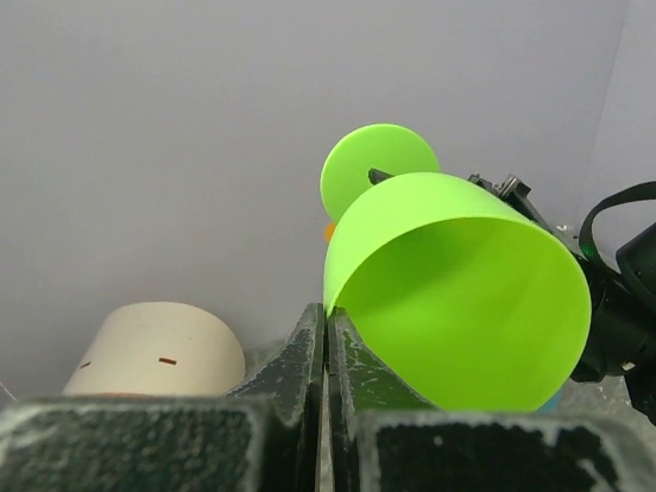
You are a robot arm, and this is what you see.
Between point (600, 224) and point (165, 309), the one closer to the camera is point (165, 309).
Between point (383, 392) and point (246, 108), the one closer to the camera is point (383, 392).
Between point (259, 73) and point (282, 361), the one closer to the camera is point (282, 361).
